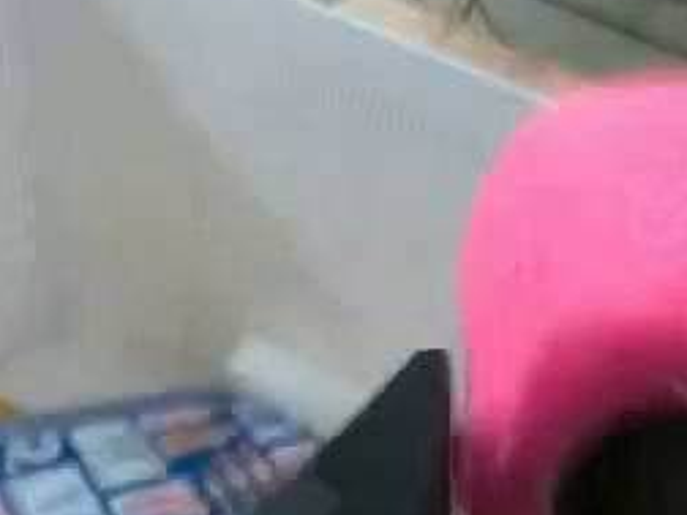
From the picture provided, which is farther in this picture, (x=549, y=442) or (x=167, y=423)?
(x=167, y=423)

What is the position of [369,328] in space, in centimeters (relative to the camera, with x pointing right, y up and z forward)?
(1.2, -3.0, 37.6)

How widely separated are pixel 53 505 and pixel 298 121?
155 millimetres

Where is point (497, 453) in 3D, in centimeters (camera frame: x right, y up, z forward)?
(1.5, -1.9, 8.4)

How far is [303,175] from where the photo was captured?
347 mm

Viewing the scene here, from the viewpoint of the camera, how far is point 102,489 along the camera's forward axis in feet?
0.939

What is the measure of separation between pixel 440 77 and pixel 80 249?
0.196 meters

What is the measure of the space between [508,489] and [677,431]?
1.7cm

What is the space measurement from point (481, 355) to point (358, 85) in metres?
0.237

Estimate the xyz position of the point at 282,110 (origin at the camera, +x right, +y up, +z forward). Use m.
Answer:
(-0.022, 0.055, 0.335)

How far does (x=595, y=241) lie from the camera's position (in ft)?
0.282

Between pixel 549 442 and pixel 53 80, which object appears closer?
pixel 549 442

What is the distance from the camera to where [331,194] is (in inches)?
13.63

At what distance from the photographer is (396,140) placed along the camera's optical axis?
0.321 meters

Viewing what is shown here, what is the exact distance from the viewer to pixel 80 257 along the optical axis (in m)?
0.415

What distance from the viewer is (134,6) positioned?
333 mm

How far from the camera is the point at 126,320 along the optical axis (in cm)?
43.0

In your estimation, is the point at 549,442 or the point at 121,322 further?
the point at 121,322

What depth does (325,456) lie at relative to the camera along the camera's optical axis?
77mm

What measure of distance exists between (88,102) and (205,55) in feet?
0.194

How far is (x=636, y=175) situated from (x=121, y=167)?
1.019 ft
